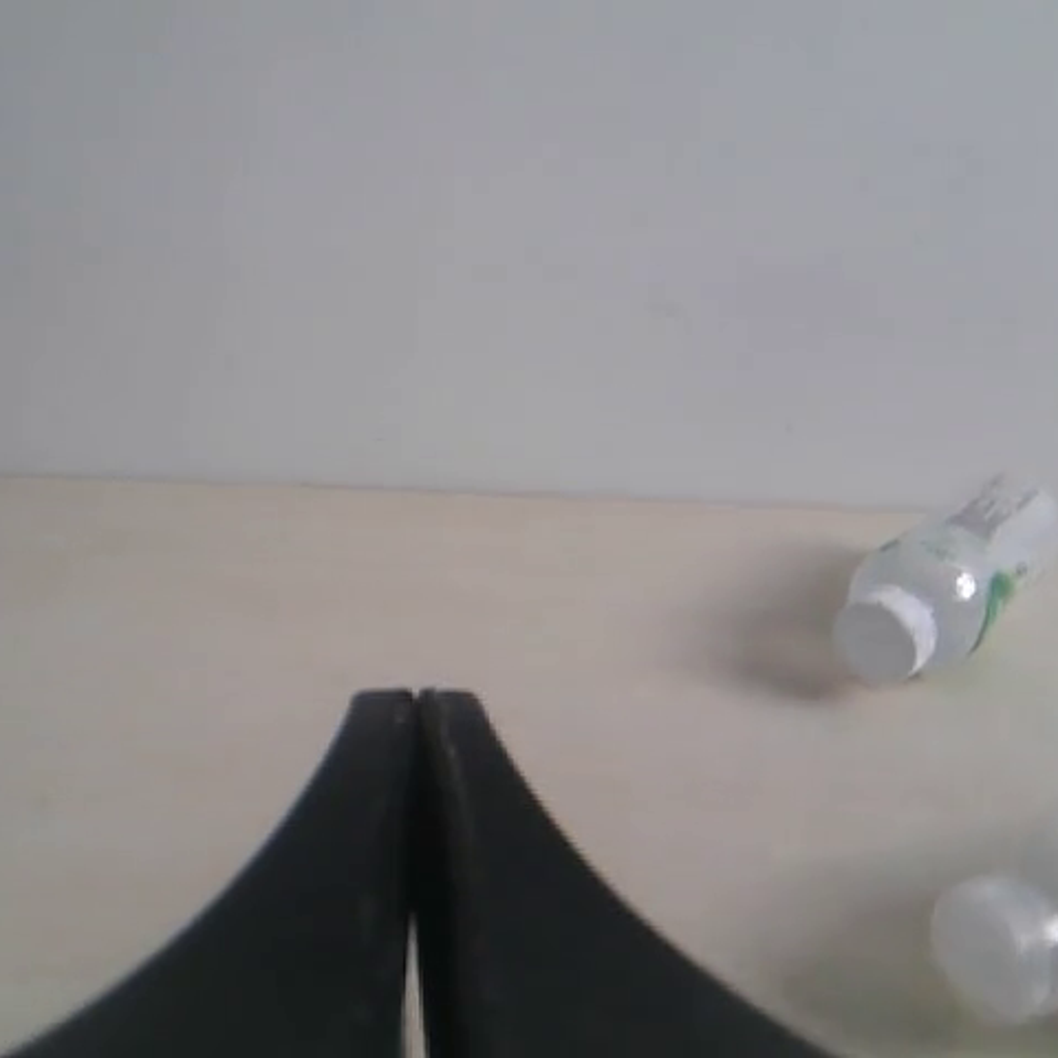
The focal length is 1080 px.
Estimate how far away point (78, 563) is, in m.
0.605
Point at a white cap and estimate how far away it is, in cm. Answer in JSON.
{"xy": [887, 629], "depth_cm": 49.5}
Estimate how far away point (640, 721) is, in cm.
49.3
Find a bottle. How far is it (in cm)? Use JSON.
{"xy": [931, 594], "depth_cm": 50.4}
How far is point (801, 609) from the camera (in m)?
0.590
